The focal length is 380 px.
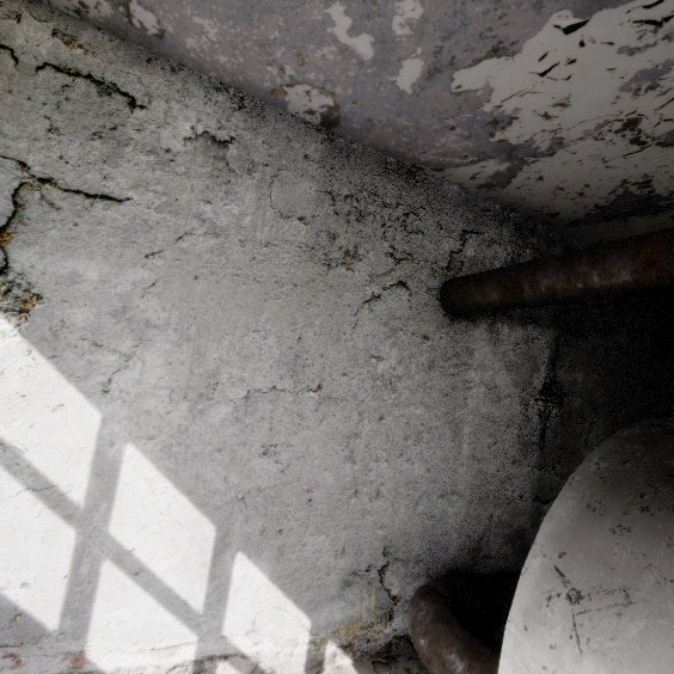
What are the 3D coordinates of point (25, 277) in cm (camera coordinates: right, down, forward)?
(-302, -57, 356)

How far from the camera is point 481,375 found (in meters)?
6.22

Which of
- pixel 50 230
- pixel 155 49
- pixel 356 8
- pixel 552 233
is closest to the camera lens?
pixel 356 8

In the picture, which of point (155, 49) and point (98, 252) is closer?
point (98, 252)

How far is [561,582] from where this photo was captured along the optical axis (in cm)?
235

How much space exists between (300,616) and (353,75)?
6.36m

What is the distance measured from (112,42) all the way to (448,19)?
3.42 metres

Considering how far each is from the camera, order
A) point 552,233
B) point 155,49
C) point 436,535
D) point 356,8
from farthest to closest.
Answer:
1. point 552,233
2. point 436,535
3. point 155,49
4. point 356,8

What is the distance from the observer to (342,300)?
5.13 m

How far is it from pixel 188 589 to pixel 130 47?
19.5ft

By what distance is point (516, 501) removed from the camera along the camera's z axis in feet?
21.3

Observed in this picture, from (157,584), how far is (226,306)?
10.2 feet

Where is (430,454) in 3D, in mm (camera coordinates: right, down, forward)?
(1374, 1744, 5719)

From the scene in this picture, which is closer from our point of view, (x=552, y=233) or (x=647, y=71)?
(x=647, y=71)

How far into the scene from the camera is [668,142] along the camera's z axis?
15.2 ft

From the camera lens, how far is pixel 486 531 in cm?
618

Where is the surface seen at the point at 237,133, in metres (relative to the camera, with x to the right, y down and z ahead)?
(-1.21, -2.44, 4.55)

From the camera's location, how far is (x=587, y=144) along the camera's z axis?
15.8 ft

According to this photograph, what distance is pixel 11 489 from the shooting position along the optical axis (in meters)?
3.46

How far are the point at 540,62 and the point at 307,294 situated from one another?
3310 mm

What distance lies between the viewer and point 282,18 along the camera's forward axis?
359 cm

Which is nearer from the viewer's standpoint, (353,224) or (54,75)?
(54,75)

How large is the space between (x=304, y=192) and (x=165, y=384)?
2902mm
